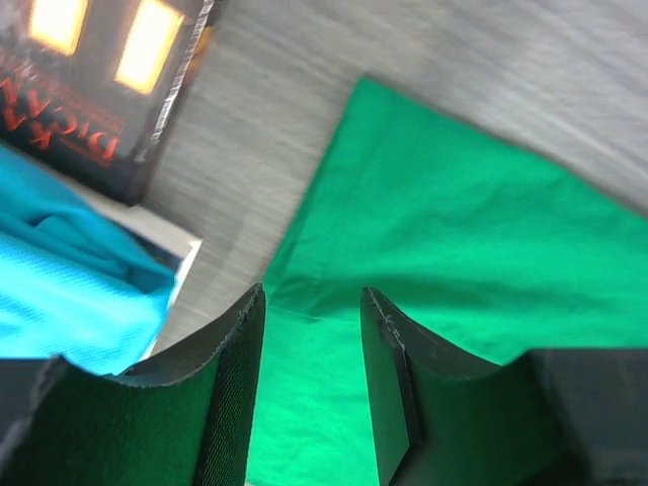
Looking down the gripper's axis, the fingertips are behind the dark printed box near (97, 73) by 8.0 cm.
Seen from the camera, the green cloth near (489, 243) lies at a depth of 19.4 cm.
The sideways correction needed to align the end effector with the fabric near (84, 294) is 9.7 cm left.
Along the gripper's pointing direction, the fabric near (84, 294) lies ahead of the fingertips by 0.8 cm.
Seen from the wrist camera, the dark printed box is offset from the fingertips by 9.1 cm left.
Measured sideways from the fingers, the position of the green cloth near (489, 243) is 8.4 cm right.
